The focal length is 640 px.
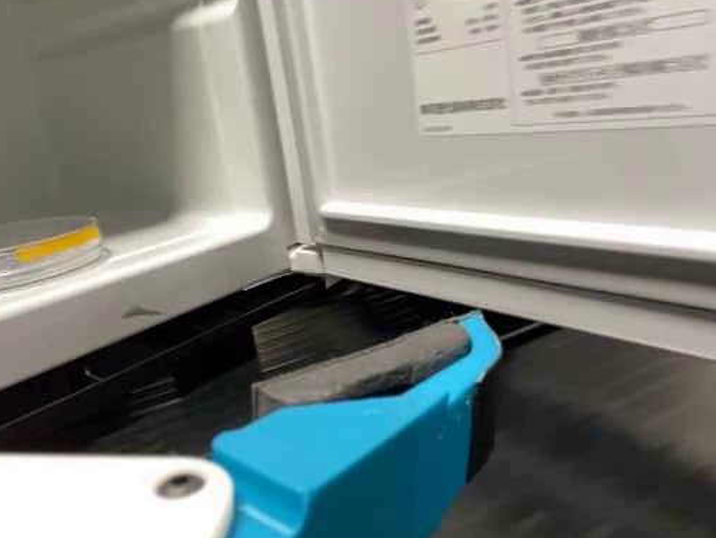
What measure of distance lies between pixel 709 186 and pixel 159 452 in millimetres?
253

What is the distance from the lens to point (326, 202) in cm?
36.4

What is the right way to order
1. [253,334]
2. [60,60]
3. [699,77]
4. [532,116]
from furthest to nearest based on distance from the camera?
[60,60], [253,334], [532,116], [699,77]

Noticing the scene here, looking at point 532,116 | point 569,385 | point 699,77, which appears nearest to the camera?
point 699,77

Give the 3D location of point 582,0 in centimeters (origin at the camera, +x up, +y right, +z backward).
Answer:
(9.1, 7.6, -21.3)

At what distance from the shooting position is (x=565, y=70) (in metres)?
0.227

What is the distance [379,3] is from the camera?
11.33 inches

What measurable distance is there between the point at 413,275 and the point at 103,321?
15.5 cm

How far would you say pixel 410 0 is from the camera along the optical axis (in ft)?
0.894

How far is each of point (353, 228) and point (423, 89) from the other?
0.094 meters

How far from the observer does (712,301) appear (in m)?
0.210

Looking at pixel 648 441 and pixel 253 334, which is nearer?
pixel 648 441

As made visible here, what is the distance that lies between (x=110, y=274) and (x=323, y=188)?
119 millimetres

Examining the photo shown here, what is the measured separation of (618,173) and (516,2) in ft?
0.241

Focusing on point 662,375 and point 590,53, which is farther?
point 662,375

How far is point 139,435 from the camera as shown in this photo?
12.60 inches

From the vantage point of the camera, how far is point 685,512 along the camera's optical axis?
21.1cm

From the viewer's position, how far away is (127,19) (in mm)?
427

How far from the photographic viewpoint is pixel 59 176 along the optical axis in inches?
21.79

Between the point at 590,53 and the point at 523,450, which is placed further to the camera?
the point at 523,450

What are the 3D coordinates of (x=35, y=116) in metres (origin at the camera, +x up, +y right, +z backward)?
(0.123, -0.260, -0.534)

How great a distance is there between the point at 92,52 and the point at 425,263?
310 mm

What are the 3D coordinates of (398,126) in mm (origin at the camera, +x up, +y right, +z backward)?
(68, 19, -304)
